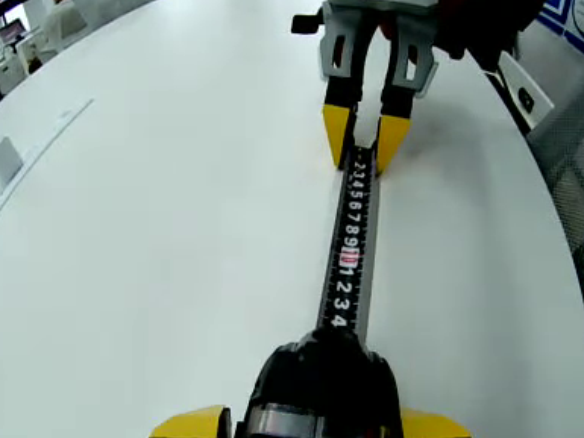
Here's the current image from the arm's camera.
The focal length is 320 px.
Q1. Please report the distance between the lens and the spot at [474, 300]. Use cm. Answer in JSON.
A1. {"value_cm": 17}

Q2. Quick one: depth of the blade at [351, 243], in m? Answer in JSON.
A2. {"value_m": 0.19}

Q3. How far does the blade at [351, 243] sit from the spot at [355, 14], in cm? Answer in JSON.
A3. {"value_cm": 17}

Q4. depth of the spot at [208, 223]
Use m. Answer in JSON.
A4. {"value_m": 0.22}

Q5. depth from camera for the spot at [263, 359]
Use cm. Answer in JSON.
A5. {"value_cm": 16}

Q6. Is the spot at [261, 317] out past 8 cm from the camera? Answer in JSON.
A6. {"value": true}

